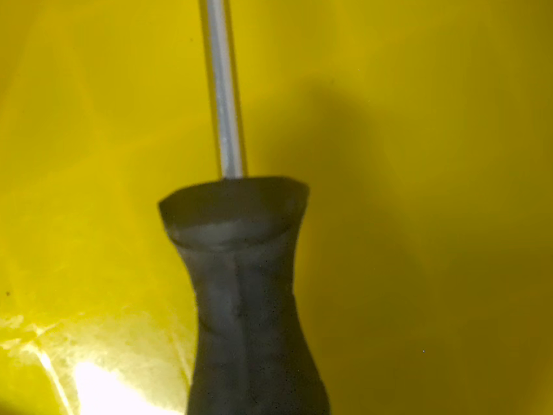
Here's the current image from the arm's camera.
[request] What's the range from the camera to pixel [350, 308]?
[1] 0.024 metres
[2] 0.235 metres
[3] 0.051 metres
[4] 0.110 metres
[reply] 4
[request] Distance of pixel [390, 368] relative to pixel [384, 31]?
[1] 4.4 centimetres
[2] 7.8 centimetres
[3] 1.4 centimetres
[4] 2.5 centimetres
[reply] 2
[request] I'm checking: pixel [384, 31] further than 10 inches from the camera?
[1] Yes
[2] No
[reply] 2
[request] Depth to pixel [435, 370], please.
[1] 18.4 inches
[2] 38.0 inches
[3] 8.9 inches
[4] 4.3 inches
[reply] 4
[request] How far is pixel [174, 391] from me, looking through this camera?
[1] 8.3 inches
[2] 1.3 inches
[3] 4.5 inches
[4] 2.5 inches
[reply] 3
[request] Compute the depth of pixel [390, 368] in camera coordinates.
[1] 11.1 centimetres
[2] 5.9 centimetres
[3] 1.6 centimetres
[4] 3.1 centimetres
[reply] 1
